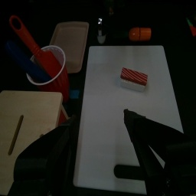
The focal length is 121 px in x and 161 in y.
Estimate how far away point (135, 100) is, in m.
0.33
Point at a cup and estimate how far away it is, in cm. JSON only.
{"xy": [60, 85], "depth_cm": 28.0}
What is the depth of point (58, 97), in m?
0.23
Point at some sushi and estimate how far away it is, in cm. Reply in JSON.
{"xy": [134, 79], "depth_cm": 31.5}
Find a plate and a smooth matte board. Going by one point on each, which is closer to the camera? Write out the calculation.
Plate: at (68, 36), depth ≈ 45.1 cm
Smooth matte board: at (115, 130), depth ≈ 29.8 cm
Comparison: 29.8 < 45.1
Answer: smooth matte board
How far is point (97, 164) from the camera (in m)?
0.27
